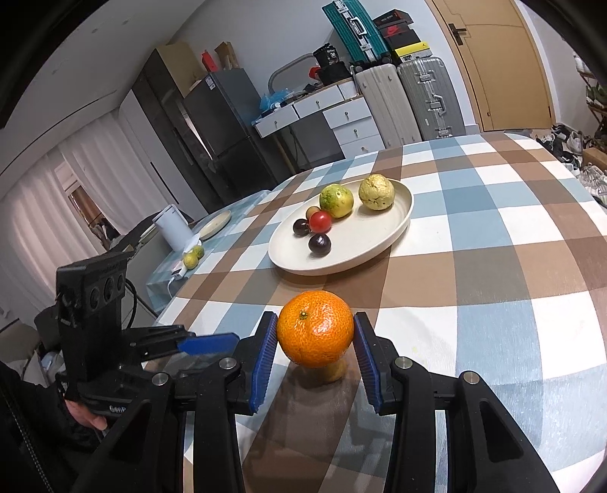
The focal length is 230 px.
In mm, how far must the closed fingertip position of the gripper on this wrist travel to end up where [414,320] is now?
88

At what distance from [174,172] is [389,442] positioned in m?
3.71

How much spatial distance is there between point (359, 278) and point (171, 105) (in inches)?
125.01

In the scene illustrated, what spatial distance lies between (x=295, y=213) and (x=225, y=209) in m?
1.02

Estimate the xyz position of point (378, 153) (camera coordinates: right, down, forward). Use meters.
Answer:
(0.160, -0.275, 0.524)

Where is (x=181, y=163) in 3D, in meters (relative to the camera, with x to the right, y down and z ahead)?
(-1.858, -1.382, 2.643)

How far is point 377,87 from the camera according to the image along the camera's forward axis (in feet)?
4.28

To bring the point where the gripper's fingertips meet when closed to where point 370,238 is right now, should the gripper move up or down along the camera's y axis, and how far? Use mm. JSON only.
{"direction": "up", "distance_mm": 65}

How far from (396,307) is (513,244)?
13.7cm

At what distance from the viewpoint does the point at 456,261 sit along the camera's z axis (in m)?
0.19

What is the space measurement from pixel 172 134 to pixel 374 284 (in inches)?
130.47

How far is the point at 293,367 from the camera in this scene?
7.28 inches

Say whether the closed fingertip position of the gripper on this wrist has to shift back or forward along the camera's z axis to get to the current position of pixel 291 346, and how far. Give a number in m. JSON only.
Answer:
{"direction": "back", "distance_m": 0.026}

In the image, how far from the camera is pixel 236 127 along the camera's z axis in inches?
75.44

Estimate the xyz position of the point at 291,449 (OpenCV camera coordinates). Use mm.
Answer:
(-16, 134, 127)

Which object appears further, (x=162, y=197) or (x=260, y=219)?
(x=162, y=197)

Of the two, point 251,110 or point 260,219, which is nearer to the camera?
point 260,219

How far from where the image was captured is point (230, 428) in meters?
0.05

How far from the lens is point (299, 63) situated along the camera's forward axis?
167.7 centimetres

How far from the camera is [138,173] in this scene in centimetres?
270.9

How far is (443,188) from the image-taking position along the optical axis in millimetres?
285

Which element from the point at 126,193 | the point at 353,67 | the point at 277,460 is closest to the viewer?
the point at 277,460

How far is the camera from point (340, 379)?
0.16 metres

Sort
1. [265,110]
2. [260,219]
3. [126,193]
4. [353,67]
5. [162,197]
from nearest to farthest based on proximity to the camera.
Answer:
[260,219] < [353,67] < [265,110] < [126,193] < [162,197]

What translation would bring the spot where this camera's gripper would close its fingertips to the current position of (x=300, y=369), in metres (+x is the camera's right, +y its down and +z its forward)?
(-0.013, 0.053, 0.051)

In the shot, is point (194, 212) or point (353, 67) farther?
point (194, 212)

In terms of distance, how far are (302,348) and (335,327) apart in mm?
18
